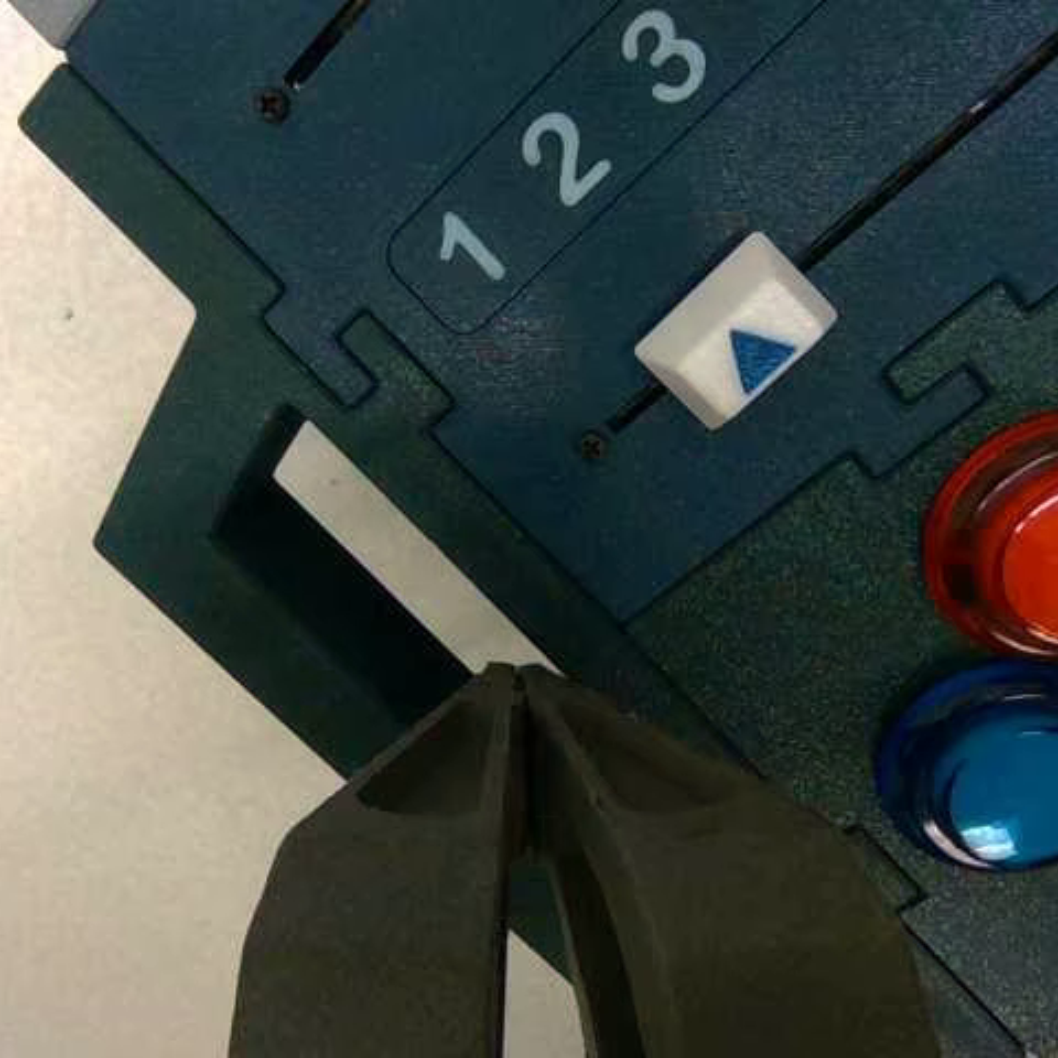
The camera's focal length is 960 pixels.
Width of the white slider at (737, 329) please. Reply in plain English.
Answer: About 18 mm across.
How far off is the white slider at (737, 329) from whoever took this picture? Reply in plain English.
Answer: It's roughly 98 mm from the lens.
